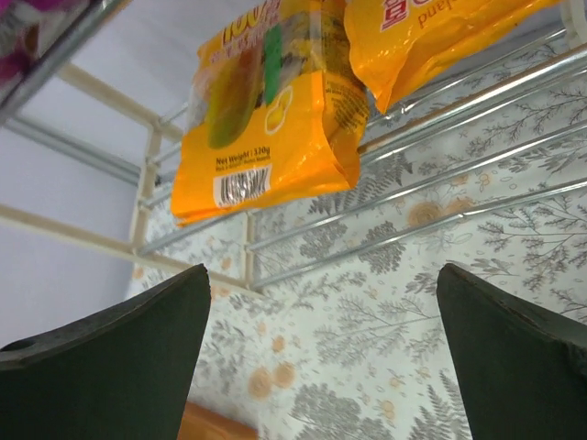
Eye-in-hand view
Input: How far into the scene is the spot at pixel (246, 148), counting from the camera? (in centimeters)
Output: Maybe 26.2cm.
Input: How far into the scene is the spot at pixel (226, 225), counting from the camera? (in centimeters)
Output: Maybe 65.7cm.
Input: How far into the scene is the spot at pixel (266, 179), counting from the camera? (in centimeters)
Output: Maybe 24.9cm.
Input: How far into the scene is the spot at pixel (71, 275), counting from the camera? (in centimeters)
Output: Maybe 75.6cm.
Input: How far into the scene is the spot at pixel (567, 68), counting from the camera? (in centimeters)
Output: Maybe 20.2cm.
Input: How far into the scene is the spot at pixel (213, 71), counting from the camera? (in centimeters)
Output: Maybe 30.9cm.
